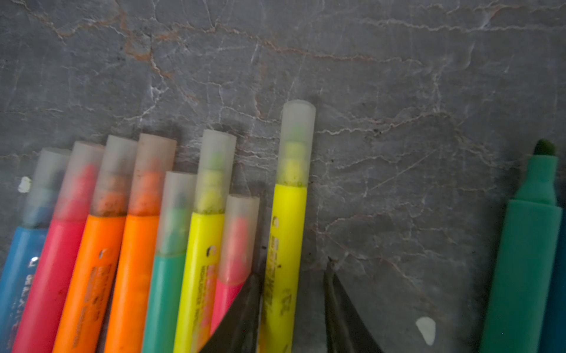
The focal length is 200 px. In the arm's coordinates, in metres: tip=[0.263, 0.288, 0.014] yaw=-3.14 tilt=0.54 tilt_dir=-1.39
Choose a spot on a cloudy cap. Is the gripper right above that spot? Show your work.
Cloudy cap: pixel (214, 159)
Where the gripper would land: (288, 283)
Gap right in the image: about -0.032 m
Gap up in the image: about 0.055 m
Image right, in the arm's axes = (cos(yaw), sin(yaw)) = (cos(-3.14), sin(-3.14)) = (-1.000, -0.002)
Image up, in the arm's axes = (-sin(yaw), cos(yaw)) = (0.002, -1.000)
Move = gap right * image right + gap up * image up = -0.032 * (-1.000, -0.002) + 0.055 * (0.002, -1.000) = (0.032, -0.055) m
Target = tip + move = (0.263, 0.288) + (0.032, -0.055) = (0.295, 0.233) m
Distance to move = sqrt(0.032^2 + (-0.055)^2) = 0.064 m
Lined up (within 0.02 m)? 0.064 >= 0.02, so no
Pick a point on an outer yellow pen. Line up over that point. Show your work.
Outer yellow pen: pixel (286, 244)
Where the gripper would land: (288, 283)
Gap right in the image: about 0.000 m
Gap up in the image: about 0.020 m
Image right, in the arm's axes = (cos(yaw), sin(yaw)) = (cos(-3.14), sin(-3.14)) = (-1.000, -0.002)
Image up, in the arm's axes = (-sin(yaw), cos(yaw)) = (0.002, -1.000)
Move = gap right * image right + gap up * image up = 0.000 * (-1.000, -0.002) + 0.020 * (0.002, -1.000) = (0.000, -0.020) m
Target = tip + move = (0.263, 0.288) + (0.000, -0.020) = (0.263, 0.268) m
Distance to move = sqrt(0.000^2 + (-0.020)^2) = 0.02000 m
Lined up before the move (within 0.02 m)? 0.02000 >= 0.02, so no
